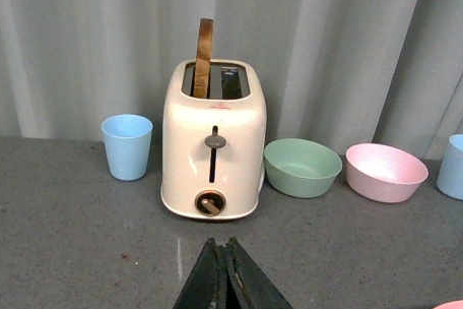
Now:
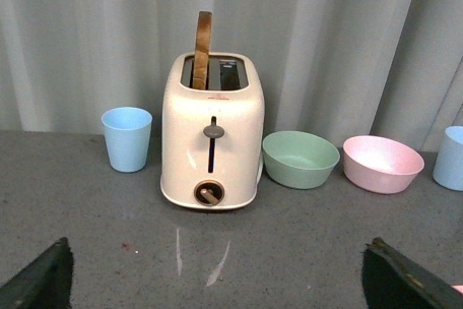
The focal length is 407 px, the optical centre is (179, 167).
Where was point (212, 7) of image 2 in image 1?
[214, 14]
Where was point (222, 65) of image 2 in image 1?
[224, 72]
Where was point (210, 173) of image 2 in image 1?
[211, 183]
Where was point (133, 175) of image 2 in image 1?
[133, 183]
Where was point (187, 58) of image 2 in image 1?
[188, 65]
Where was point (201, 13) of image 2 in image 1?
[202, 21]
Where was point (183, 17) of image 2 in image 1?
[184, 24]
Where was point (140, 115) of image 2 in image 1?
[141, 123]
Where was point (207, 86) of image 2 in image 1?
[208, 94]
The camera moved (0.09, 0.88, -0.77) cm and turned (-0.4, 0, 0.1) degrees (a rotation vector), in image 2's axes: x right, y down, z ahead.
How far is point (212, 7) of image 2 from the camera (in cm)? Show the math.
Same point in image 1: (214, 14)
Lens distortion: small
Corrected for the turn = (214, 14) rotated by (0.4, 0, -0.1) degrees = (214, 11)
Parallax in y = 11 - 7 = 4 px, too small to triangulate
Depth ≈ 62.7 cm
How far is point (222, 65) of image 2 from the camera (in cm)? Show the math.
Same point in image 1: (224, 72)
Lens distortion: small
Corrected for the turn = (224, 72) rotated by (0.4, 0, -0.1) degrees = (224, 69)
Parallax in y = 69 - 65 = 4 px, too small to triangulate
Depth ≈ 63.4 cm
